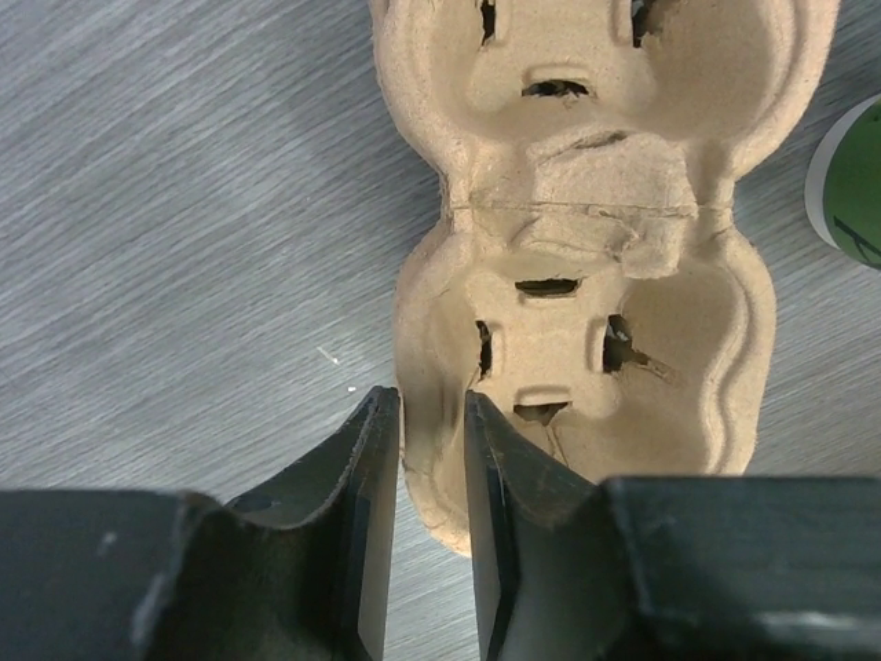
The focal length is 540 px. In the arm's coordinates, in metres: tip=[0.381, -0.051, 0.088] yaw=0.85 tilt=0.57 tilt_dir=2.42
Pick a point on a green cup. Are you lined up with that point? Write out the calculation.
Green cup: at (843, 186)
Going straight down, the gripper lands at: (429, 399)
Gap right in the picture ~ 0.140 m
Gap up in the picture ~ 0.055 m
Picture right, in the arm's axes = (cos(yaw), sin(yaw)) = (cos(0.85), sin(0.85)) = (0.660, 0.751)
Picture up, in the arm's axes = (-sin(yaw), cos(yaw)) = (-0.751, 0.660)
Move = gap right * picture right + gap up * picture up = 0.140 * (0.660, 0.751) + 0.055 * (-0.751, 0.660) = (0.051, 0.141) m
Target = tip + move = (0.381, -0.051) + (0.051, 0.141) = (0.432, 0.090) m
Distance to move = sqrt(0.051**2 + 0.141**2) = 0.150 m
Lined up (within 0.02 m)? 0.150 >= 0.02, so no
